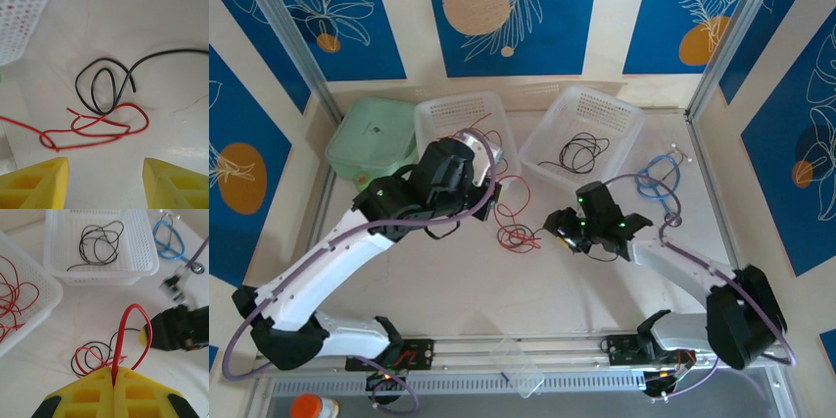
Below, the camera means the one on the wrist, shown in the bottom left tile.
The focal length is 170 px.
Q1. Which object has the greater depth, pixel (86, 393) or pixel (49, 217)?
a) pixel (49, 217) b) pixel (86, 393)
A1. a

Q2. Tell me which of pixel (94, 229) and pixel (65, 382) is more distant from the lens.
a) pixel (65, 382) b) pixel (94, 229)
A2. b

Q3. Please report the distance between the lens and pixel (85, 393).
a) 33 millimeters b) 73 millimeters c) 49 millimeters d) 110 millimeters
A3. b

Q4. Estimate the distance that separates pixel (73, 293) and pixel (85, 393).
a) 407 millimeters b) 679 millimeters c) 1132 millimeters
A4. a

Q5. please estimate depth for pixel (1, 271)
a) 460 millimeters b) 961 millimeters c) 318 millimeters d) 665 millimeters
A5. a

